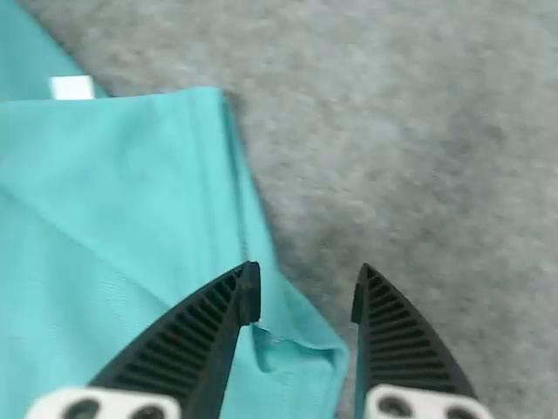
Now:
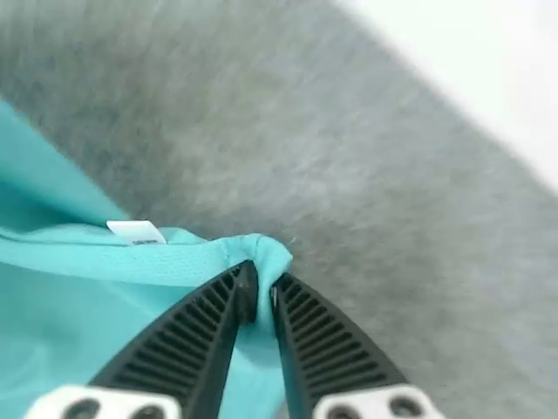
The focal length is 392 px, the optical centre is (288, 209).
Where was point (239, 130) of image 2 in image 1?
[248, 53]
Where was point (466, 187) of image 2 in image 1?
out of view
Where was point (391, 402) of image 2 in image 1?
on the gripper
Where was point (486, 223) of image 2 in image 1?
out of view
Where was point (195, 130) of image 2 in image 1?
[186, 57]
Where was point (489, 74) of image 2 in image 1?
out of view
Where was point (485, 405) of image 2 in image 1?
out of view
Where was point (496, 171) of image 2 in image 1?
out of view
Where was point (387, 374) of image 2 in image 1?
on the gripper
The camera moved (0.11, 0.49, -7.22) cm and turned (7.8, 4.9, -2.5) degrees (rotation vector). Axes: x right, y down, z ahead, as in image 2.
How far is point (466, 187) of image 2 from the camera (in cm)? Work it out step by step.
In image 1: out of view, so can't triangulate
Estimated depth ≈ 29.4 cm
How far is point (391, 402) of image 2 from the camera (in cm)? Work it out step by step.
In image 1: it moves with the camera, so can't triangulate
Estimated depth ≈ 7.5 cm
